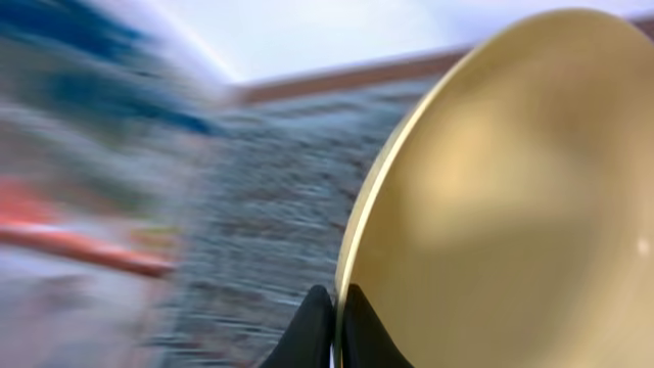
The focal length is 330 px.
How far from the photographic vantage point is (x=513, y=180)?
5.33 inches

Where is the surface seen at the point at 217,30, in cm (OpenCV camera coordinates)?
(-20.9, -28.8, 61.7)

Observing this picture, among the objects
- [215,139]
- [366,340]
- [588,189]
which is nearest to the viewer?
[366,340]

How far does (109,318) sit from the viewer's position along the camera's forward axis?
1.837ft

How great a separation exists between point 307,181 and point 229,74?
366mm

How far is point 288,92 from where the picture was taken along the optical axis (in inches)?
26.97

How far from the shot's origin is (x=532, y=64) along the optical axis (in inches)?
4.70

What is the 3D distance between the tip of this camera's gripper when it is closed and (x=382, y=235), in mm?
30

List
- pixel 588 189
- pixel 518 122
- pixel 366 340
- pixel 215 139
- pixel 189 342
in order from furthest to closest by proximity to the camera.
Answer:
pixel 215 139, pixel 189 342, pixel 588 189, pixel 518 122, pixel 366 340

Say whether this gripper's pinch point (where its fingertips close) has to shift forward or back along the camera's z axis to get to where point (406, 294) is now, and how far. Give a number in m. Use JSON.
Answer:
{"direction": "forward", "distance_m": 0.026}

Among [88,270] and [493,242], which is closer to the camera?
[493,242]

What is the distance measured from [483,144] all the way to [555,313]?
92 millimetres

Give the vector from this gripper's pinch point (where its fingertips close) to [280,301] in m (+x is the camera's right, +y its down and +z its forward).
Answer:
(-0.068, 0.131, 0.374)

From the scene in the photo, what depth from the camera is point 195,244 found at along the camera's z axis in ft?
1.96

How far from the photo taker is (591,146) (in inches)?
5.69

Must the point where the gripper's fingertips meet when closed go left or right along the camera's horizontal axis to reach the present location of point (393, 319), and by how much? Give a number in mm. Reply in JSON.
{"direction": "right", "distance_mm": 24}

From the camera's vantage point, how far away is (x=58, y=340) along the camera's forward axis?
50.0 cm

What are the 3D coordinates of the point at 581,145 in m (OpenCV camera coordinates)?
(0.110, -0.017, 0.143)

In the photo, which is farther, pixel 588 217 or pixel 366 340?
pixel 588 217

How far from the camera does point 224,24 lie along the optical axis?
59.5 cm

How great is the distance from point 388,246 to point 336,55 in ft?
1.80

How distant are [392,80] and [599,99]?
0.45 meters

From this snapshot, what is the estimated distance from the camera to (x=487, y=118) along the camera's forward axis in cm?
12.3

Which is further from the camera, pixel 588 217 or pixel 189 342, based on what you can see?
pixel 189 342

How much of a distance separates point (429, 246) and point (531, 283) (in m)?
0.06

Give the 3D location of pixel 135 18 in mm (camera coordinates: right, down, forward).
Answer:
(-338, -289, 573)

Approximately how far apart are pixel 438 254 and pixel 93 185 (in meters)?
0.59
